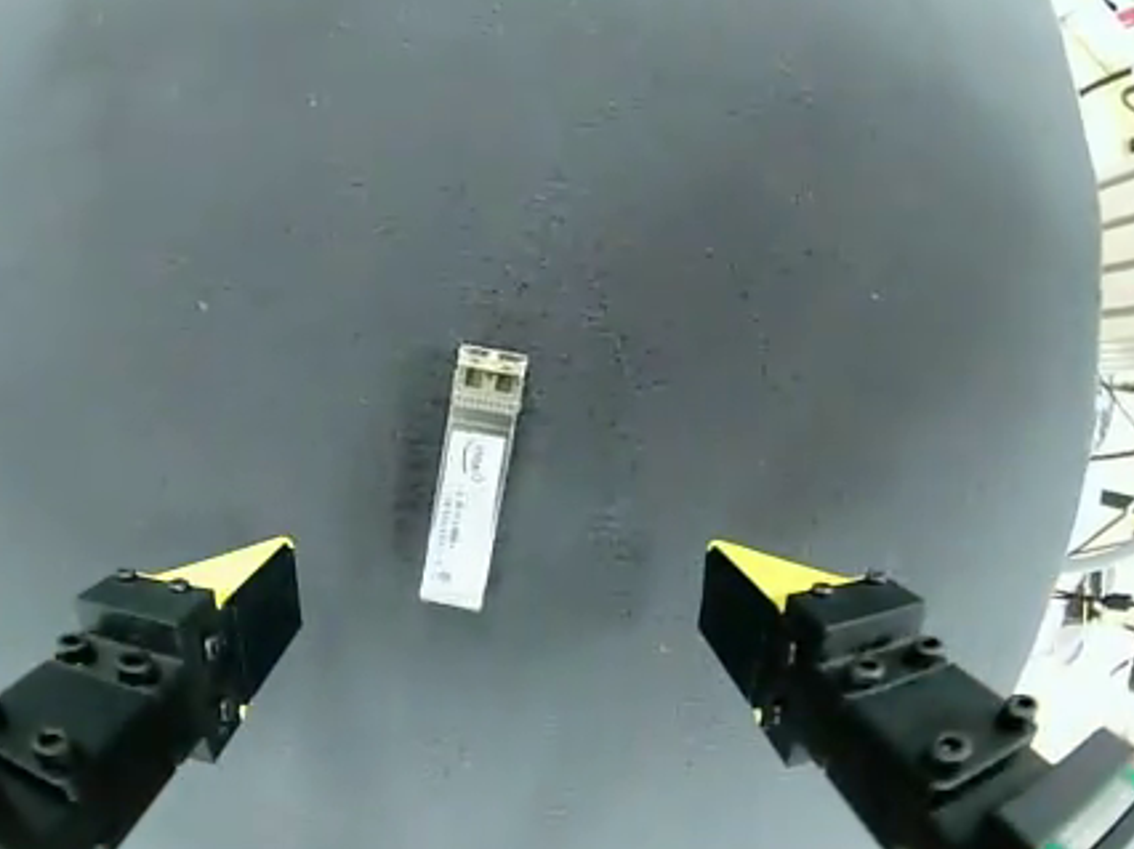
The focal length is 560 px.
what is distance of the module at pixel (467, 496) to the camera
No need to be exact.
0.11 m
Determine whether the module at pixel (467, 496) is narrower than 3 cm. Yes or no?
yes
